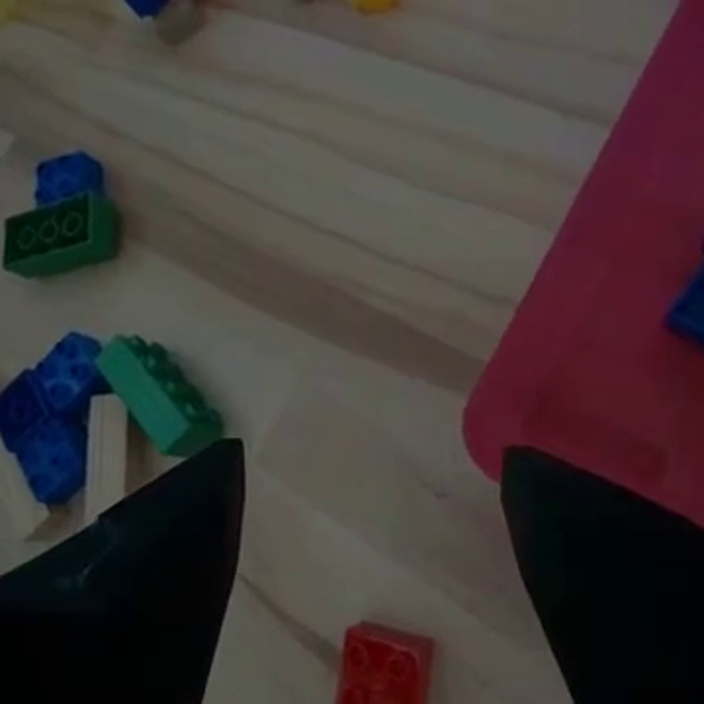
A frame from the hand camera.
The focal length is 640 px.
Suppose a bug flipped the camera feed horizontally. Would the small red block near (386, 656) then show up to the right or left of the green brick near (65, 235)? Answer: left
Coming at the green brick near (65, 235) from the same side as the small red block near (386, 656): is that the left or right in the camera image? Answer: right
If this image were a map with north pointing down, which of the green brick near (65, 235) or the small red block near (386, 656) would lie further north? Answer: the small red block
